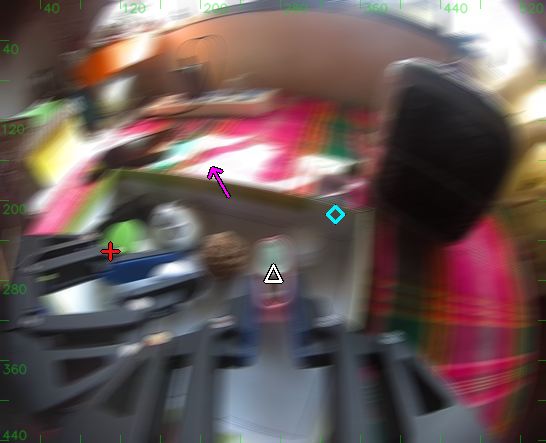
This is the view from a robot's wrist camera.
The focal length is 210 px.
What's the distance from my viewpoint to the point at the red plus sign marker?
roughly 10.4cm
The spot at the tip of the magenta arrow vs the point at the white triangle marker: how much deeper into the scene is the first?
roughly 9.7cm
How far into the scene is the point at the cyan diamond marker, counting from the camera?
roughly 13.3cm
